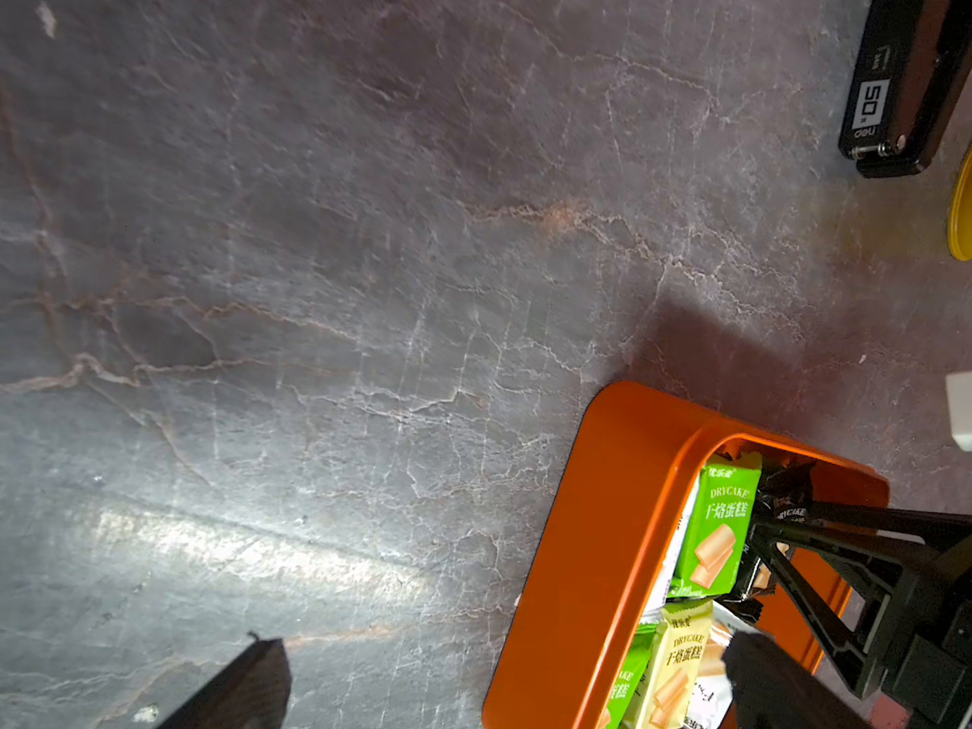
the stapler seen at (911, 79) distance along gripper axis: 19.6 cm
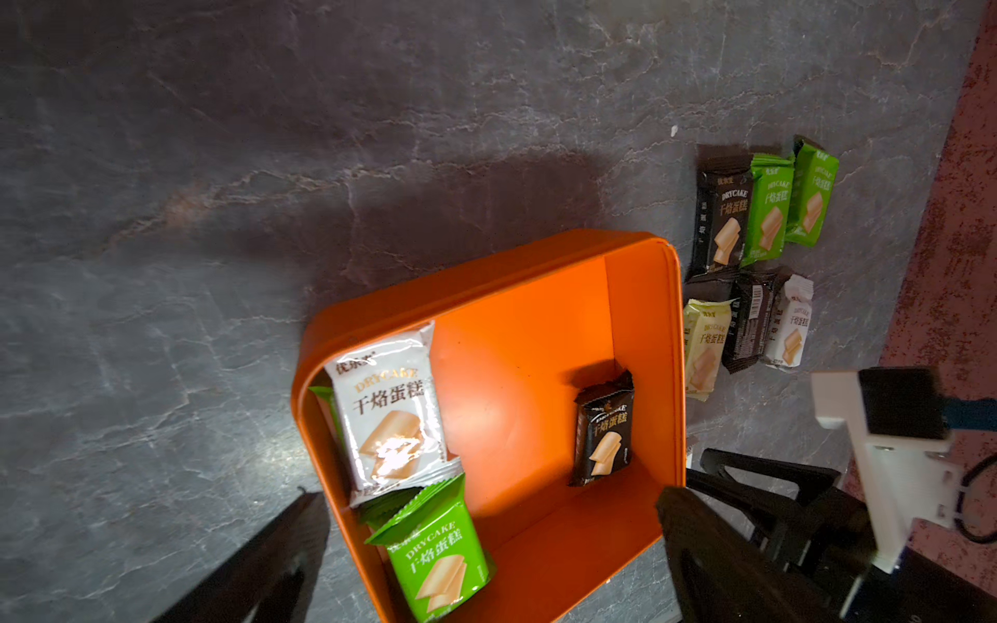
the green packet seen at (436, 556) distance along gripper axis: 4.7 cm
